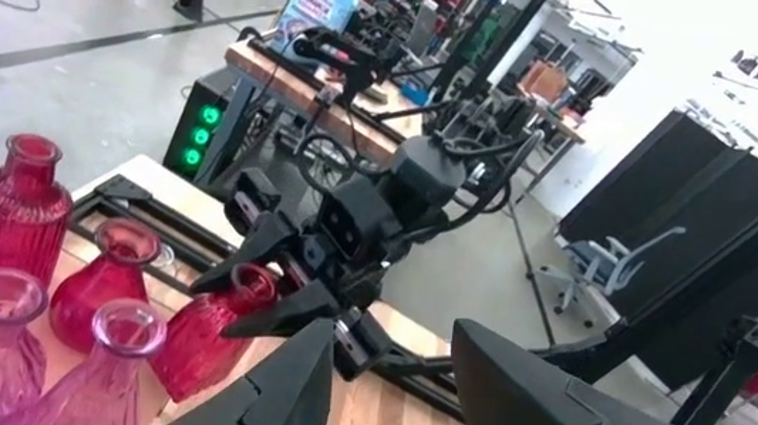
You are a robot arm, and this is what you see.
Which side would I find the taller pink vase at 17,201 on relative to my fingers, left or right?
left

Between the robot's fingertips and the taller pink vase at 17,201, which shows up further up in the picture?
the taller pink vase at 17,201

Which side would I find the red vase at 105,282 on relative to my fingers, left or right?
left

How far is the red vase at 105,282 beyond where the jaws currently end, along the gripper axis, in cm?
21 centimeters

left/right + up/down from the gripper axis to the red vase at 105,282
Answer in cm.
left by 19 centimeters and down by 7 centimeters

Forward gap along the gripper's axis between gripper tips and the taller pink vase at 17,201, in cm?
20 centimeters

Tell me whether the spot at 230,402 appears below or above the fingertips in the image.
below

